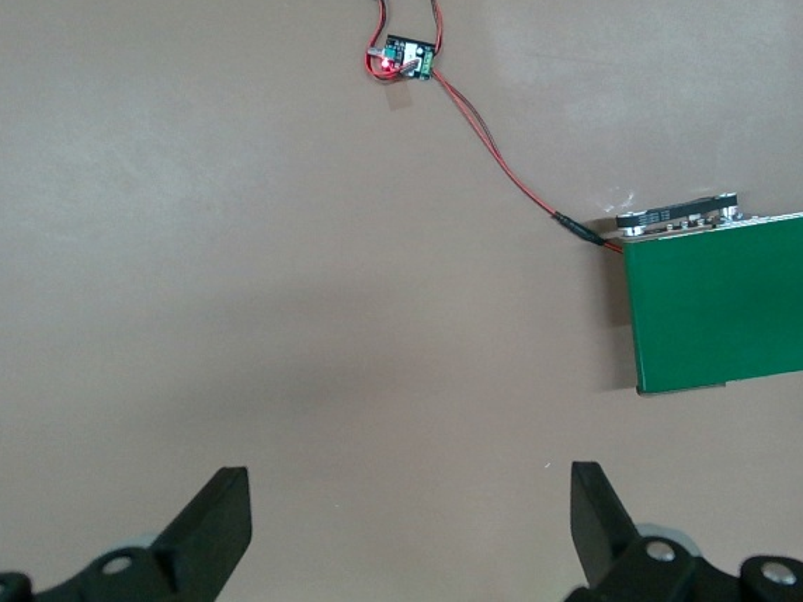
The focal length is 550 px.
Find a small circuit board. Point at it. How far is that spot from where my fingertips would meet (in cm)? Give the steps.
Where the fingertips would meet: at (413, 476), depth ≈ 16.4 cm
Small circuit board: at (402, 51), depth ≈ 53.0 cm
Ahead = object depth − fingertip depth = 53.0 − 16.4 = 36.6 cm
Right of the fingertips ≈ -3.5 cm
Down from the fingertips ≈ -27.7 cm
Straight-line distance = √(ahead² + right² + down²) = √(36.6² + (-3.5)² + (-27.7)²) = 46.0 cm
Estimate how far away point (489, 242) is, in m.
0.57
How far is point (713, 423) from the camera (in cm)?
60.0
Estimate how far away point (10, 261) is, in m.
0.59
